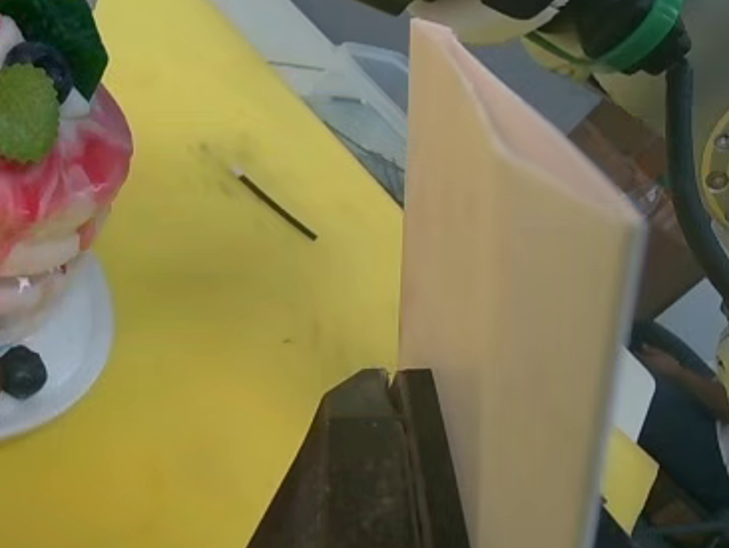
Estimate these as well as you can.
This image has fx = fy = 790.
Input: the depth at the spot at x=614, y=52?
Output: approximately 6.9 in
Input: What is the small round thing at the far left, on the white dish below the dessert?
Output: It looks like a blueberry.
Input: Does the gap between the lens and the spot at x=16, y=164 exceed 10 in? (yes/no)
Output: no
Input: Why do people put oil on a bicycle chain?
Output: Oil reduces friction and helps keep the chain from wearing out or rusting.
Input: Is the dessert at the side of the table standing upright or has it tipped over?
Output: The dessert is standing upright.
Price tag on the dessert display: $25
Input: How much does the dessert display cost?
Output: It costs $25.
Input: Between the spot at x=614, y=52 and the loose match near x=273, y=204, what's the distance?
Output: approximately 9.0 in
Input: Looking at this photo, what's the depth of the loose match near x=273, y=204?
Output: approximately 15.0 in
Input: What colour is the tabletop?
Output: Yellow
